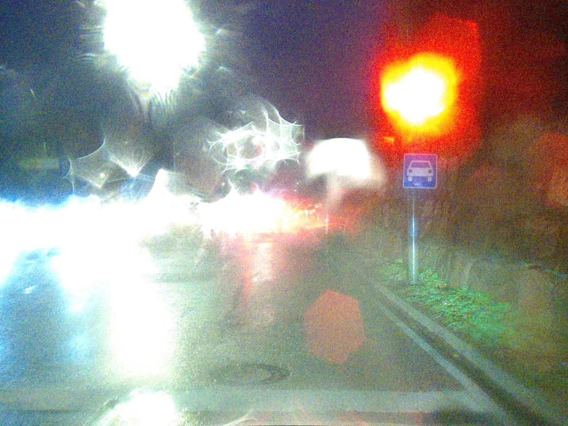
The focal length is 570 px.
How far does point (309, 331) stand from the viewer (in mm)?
7518

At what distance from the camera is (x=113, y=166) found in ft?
66.0

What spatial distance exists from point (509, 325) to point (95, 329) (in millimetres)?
4954

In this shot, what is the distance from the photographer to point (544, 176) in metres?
6.88

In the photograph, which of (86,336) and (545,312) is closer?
(545,312)

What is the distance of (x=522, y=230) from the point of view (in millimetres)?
7259

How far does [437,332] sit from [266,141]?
6457 centimetres

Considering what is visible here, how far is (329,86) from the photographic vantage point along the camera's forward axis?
2489 cm

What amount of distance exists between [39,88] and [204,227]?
17408mm

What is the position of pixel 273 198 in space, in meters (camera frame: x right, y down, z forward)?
(-1.29, -1.69, 71.47)

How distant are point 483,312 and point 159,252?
13.3 m

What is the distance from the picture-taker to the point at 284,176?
71.4 meters

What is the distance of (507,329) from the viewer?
629cm

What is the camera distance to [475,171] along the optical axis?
33.6 ft

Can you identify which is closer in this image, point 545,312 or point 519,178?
point 545,312

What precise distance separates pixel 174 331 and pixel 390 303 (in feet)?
15.1

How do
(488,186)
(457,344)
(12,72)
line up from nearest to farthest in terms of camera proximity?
(457,344) < (488,186) < (12,72)

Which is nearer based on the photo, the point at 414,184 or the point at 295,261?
the point at 414,184

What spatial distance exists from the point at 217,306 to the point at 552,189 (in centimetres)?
502

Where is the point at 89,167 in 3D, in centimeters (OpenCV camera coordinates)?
(-672, -149, 1984)

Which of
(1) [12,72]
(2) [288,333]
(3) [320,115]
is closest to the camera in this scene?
(2) [288,333]

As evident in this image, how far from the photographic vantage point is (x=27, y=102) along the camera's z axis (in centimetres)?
1912

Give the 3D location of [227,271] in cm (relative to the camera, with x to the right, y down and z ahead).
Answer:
(-136, 134, 1387)
